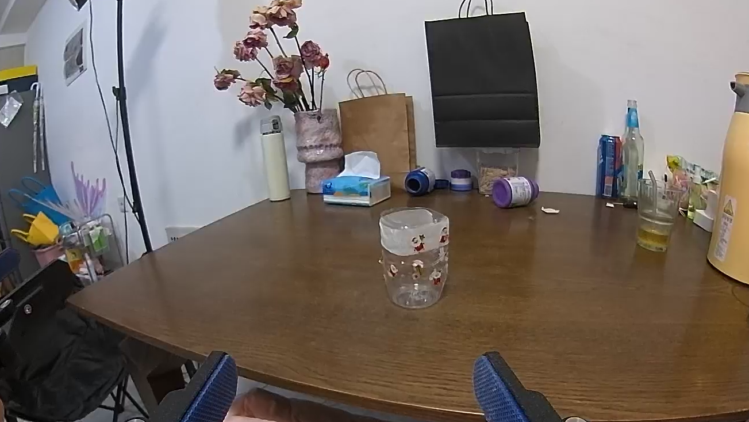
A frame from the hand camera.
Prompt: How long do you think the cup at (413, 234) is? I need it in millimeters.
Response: 105

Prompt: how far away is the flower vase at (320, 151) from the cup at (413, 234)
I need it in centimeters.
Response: 68.5

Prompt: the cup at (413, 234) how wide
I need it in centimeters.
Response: 6.7

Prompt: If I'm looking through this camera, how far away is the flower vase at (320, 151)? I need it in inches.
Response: 36.9

